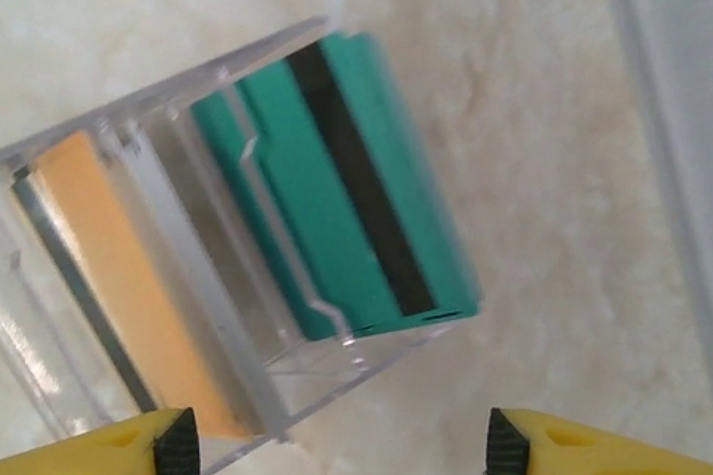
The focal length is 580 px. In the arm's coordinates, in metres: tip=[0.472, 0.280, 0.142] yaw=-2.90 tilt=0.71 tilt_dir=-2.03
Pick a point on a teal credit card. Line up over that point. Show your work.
Teal credit card: at (338, 157)
Where the gripper would land: (225, 374)
Gap right in the picture ≈ 0.033 m
Gap up in the picture ≈ 0.058 m
Picture right, in the arm's axes = (cos(yaw), sin(yaw)) = (cos(-2.90), sin(-2.90)) = (-0.971, -0.239)
Picture up, in the arm's axes = (-sin(yaw), cos(yaw)) = (0.239, -0.971)
Move = gap right × picture right + gap up × picture up = 0.033 × (-0.971, -0.239) + 0.058 × (0.239, -0.971) = (-0.018, -0.064) m
New position = tip + move = (0.472, 0.280) + (-0.018, -0.064) = (0.454, 0.216) m
Length of the move = √((-0.018)² + (-0.064)²) = 0.066 m
Lined up already (within 0.02 m)? 0.066 ≥ 0.02, so no
